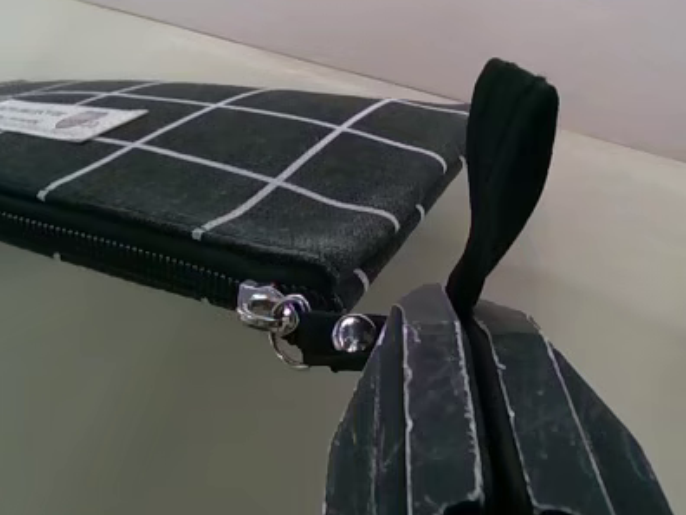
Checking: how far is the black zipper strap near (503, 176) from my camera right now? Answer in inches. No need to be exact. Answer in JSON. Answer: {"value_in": 3}
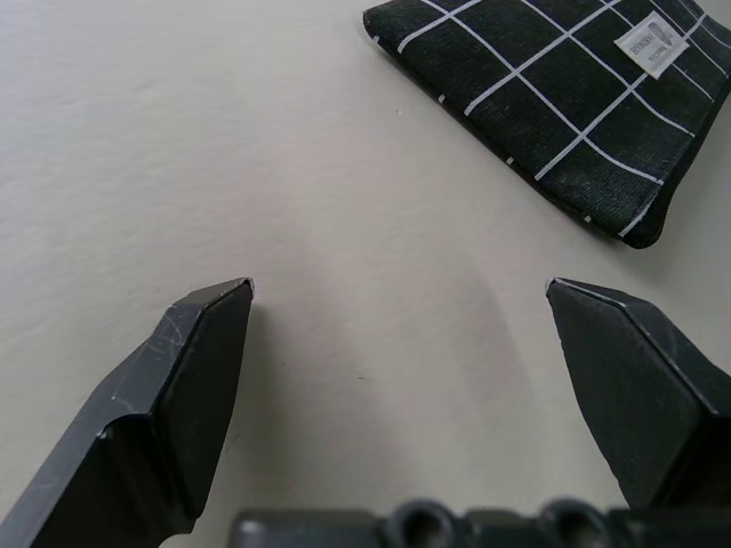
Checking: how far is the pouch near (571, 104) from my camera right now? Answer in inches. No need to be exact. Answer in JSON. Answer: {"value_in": 7}
